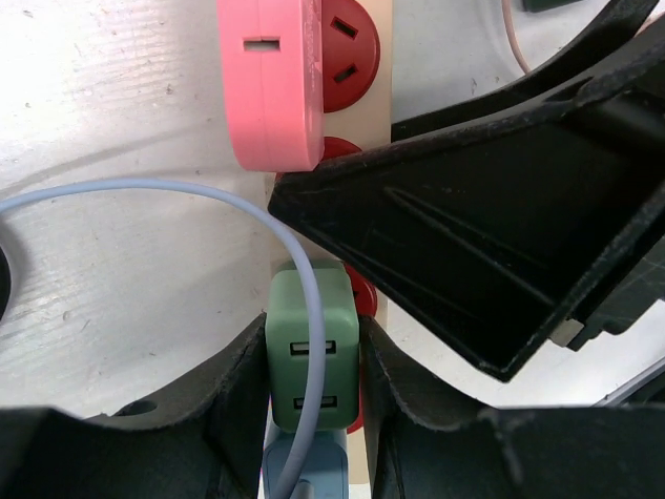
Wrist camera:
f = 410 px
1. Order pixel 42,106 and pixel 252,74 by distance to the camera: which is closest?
Pixel 252,74
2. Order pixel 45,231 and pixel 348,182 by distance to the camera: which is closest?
Pixel 348,182
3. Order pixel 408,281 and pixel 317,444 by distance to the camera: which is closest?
Pixel 408,281
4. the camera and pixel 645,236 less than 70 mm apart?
No
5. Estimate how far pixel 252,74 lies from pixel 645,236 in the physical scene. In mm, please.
~99 mm
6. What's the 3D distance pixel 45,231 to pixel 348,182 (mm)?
~113 mm
